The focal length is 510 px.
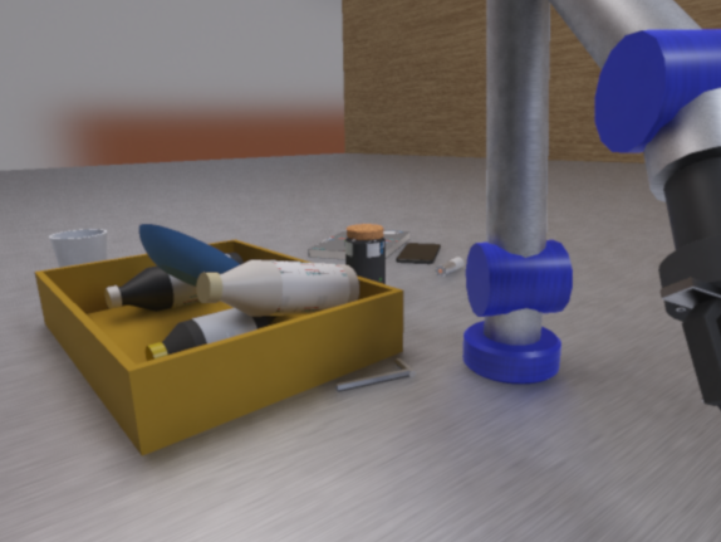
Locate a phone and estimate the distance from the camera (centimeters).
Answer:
(418, 253), 103.0 centimeters

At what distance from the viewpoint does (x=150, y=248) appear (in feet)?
1.955

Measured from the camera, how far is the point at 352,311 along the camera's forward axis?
20.68 inches

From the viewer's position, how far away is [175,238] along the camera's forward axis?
571 mm

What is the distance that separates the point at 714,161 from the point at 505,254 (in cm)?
21.8

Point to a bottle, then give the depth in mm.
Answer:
(280, 287), 521 mm

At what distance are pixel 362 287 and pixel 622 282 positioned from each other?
1.601 ft

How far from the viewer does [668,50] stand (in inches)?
12.16

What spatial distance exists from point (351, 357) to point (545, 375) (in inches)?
7.78

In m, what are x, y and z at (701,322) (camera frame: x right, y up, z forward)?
(0.168, -0.025, 0.254)

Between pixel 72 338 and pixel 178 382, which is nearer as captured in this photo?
pixel 178 382

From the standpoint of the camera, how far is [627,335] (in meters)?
0.632

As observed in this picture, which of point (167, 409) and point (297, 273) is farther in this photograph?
point (297, 273)

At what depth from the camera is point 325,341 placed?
509 millimetres

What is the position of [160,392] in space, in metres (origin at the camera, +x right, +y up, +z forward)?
(-0.161, -0.098, 0.402)

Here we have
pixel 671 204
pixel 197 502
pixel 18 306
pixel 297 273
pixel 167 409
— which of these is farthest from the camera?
pixel 18 306

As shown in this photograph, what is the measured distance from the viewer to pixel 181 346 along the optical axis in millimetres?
499

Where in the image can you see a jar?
(367, 252)

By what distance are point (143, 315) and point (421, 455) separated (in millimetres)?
482

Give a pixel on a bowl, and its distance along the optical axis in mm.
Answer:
(182, 254), 577 mm

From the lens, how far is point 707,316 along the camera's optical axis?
254 mm
